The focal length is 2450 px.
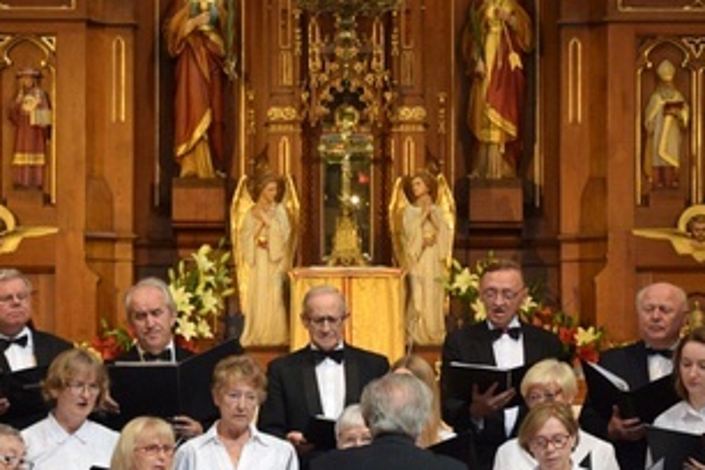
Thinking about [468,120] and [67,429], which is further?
[468,120]

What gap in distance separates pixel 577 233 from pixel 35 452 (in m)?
6.17

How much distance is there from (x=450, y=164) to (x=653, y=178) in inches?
46.3

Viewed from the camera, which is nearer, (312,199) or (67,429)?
(67,429)

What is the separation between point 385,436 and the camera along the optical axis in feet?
22.2

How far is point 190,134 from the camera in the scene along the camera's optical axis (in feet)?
44.7

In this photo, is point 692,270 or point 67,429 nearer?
point 67,429

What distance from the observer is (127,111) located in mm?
13642

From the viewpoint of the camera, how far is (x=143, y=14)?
13.8 meters

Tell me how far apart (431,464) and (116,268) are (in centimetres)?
692

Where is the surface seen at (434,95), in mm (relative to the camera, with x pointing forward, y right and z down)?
(13707, 457, -779)

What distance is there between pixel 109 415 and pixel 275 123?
540 cm

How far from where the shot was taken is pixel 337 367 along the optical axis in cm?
872

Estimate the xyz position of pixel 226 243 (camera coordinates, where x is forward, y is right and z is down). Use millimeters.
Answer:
(13349, -682, 44)

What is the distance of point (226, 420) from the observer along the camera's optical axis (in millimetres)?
7563

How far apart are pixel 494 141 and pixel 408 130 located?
52 cm

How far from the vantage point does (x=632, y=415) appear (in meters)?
7.99

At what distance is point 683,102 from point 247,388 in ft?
20.6

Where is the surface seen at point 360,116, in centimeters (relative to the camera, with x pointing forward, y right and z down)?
(1351, 4, -65)

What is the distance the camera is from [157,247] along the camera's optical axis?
13.8 metres

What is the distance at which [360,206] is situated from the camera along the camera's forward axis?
1323 centimetres
